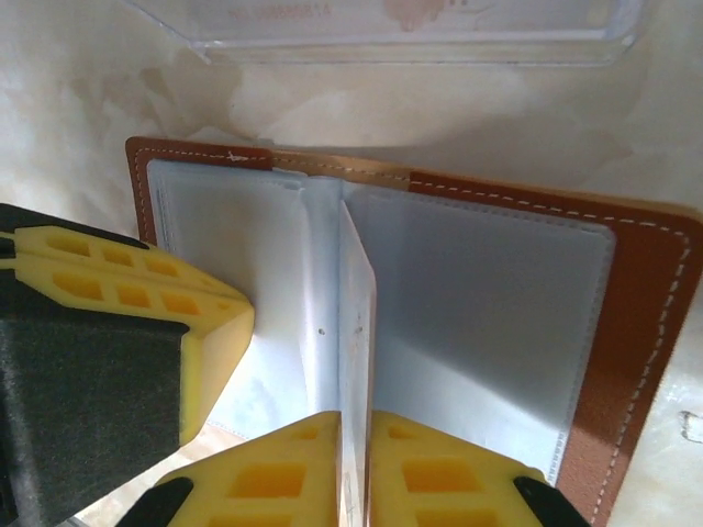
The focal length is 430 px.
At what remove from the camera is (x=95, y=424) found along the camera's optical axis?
0.299ft

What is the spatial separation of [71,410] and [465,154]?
101mm

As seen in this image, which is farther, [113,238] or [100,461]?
[113,238]

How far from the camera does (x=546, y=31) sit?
0.086m

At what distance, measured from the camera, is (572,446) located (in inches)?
4.14

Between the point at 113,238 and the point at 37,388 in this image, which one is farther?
the point at 113,238

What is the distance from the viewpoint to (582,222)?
0.091 metres

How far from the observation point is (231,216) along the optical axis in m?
0.128

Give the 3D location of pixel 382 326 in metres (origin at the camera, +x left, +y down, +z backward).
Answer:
(-0.009, 0.016, -0.121)

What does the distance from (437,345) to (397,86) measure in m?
0.066

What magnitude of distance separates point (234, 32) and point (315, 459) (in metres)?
0.109

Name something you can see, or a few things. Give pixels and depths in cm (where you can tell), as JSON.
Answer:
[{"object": "whitish credit card", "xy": [355, 307], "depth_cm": 10.6}, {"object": "clear plastic stand", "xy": [406, 33]}]

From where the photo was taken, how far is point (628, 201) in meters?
0.089

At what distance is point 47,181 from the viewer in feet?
0.579

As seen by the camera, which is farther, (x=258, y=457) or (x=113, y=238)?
(x=113, y=238)

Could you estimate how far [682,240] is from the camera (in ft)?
0.273

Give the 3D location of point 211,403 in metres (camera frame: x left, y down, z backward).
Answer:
(0.037, 0.036, -0.114)

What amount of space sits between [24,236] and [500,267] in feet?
0.367
